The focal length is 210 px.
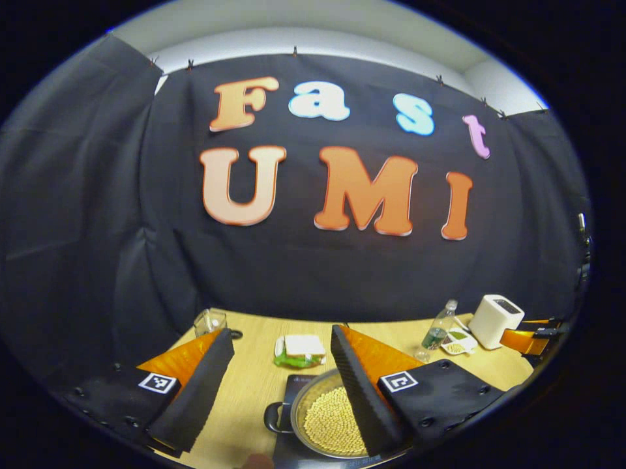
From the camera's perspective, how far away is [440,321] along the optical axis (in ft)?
1.372

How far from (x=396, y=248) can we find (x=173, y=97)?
1218mm

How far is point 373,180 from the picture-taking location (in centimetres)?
67.3

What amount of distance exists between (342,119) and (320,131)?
106 millimetres

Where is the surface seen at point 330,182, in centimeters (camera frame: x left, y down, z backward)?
(-6.3, -19.4, -67.2)

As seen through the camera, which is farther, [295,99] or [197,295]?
[197,295]

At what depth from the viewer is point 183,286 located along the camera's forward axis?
73.0 centimetres

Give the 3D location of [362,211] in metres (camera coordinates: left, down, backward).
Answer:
(-0.170, -0.087, -0.686)

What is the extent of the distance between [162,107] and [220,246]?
80.4cm

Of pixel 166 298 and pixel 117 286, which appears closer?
pixel 117 286

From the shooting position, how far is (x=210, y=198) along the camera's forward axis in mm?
684

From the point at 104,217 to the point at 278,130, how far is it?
706 mm

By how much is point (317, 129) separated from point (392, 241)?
1.705 feet

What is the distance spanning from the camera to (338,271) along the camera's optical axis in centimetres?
72.1

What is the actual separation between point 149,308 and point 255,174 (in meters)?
0.753

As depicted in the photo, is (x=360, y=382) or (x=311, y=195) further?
(x=311, y=195)

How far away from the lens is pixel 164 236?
682 millimetres

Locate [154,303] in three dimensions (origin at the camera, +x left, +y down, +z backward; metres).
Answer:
(0.654, 0.341, -0.648)

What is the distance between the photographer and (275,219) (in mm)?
695

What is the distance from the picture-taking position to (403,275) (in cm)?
73.1

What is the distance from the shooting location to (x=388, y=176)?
2.200 ft
